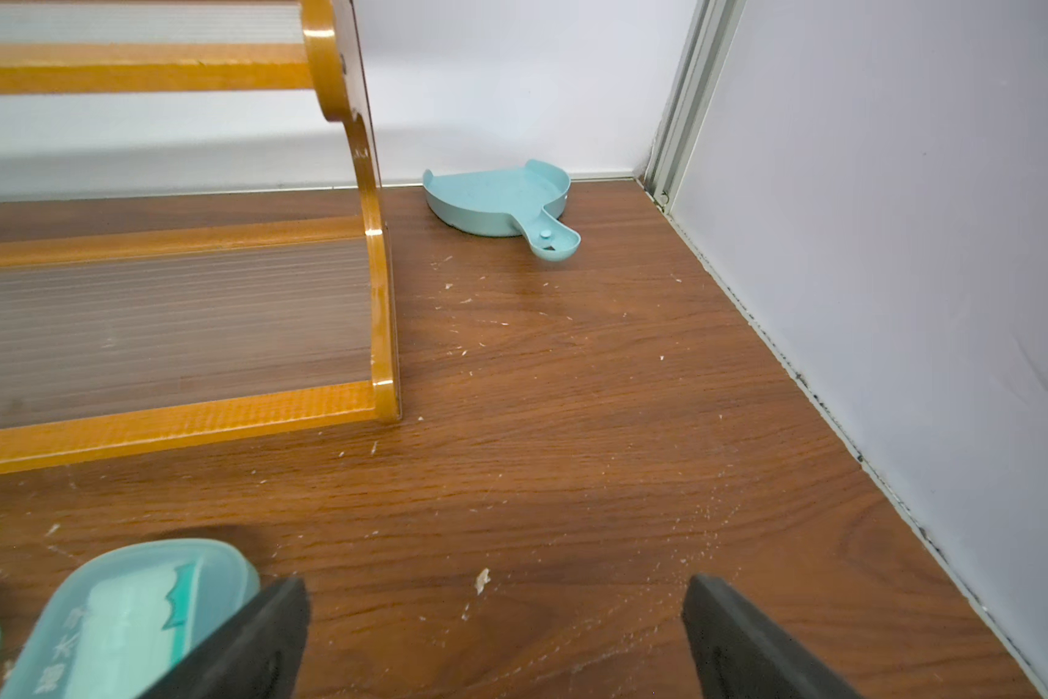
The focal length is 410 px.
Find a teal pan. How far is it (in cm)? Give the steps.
Position in the image: (508, 192)
Edge pixels: (443, 221), (564, 208)
Span in the image = √((564 − 443)² + (221 − 208)²) = 122 px
True span ≈ 11.3 cm
Depth = focal length × true span ÷ span in the image = 410 × 11.3 ÷ 122 = 38.0 cm
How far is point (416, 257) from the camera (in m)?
0.360
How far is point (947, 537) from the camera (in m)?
0.248
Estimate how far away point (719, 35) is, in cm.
39.7
